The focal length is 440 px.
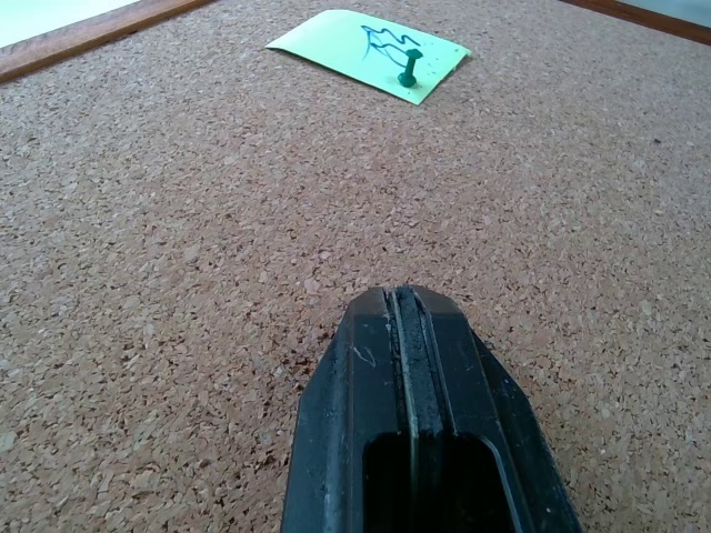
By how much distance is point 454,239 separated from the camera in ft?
0.411

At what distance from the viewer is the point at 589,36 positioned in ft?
0.731

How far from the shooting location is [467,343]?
74mm

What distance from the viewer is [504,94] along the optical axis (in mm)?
179

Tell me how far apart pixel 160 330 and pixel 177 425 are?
0.93 inches

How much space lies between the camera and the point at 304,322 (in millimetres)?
104

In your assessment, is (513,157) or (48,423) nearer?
(48,423)

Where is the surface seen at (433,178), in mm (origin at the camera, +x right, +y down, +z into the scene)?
(26, -31, 141)

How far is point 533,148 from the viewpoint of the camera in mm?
157

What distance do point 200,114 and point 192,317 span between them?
0.278 ft

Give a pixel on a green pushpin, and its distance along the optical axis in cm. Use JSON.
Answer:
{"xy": [408, 72], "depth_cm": 17.5}

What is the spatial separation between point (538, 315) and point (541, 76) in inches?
5.22

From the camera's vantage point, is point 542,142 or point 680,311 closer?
point 680,311

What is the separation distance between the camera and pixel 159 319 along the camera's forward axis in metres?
0.101

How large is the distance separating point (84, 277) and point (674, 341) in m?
0.150

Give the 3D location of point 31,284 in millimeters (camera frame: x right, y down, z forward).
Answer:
(-79, 3, 104)

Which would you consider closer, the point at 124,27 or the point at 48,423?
the point at 48,423

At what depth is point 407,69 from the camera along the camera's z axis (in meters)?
0.176
